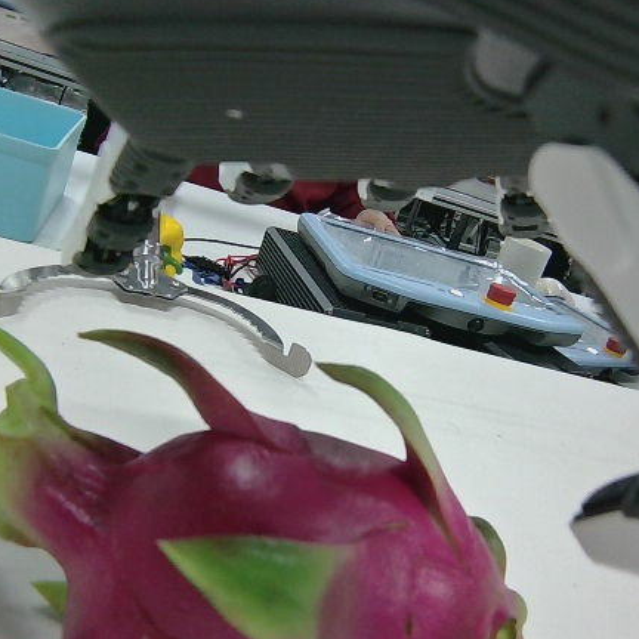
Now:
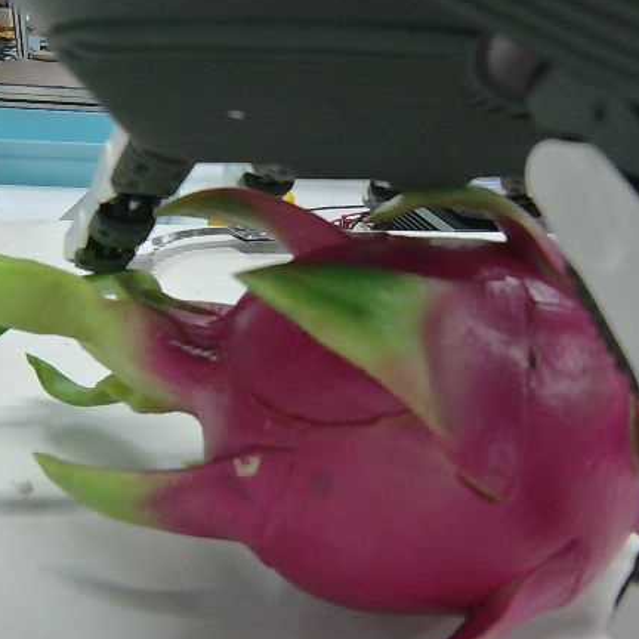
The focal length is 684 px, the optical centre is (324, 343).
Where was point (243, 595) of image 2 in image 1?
out of view
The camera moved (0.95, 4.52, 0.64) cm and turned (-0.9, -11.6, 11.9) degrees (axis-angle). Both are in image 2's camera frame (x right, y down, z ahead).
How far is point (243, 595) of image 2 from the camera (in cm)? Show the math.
Same point in image 1: out of view, so can't triangulate
Depth by eye ≈ 19.1 cm
